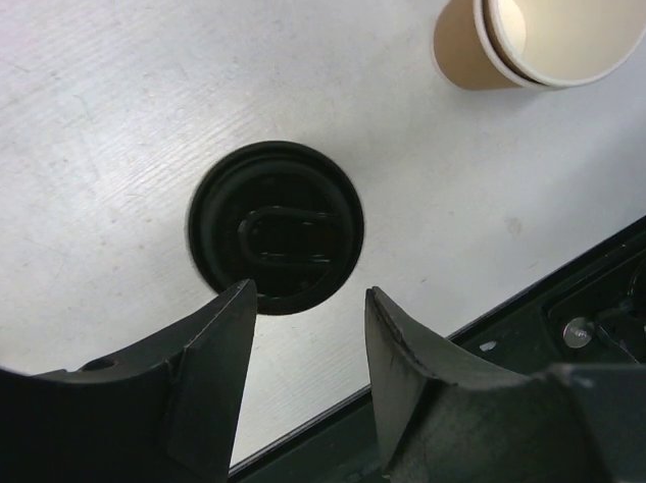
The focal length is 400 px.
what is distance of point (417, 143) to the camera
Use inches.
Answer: The depth of point (417, 143) is 11.8in.
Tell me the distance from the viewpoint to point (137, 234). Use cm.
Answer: Measured from the camera, point (137, 234) is 28.5cm away.
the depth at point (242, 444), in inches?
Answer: From the lens, point (242, 444) is about 13.1in away.
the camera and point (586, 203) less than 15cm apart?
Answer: no
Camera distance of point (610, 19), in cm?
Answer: The distance from the camera to point (610, 19) is 20.2cm.
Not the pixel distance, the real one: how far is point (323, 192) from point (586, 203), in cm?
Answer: A straight line from point (323, 192) to point (586, 203) would be 26.2cm long.
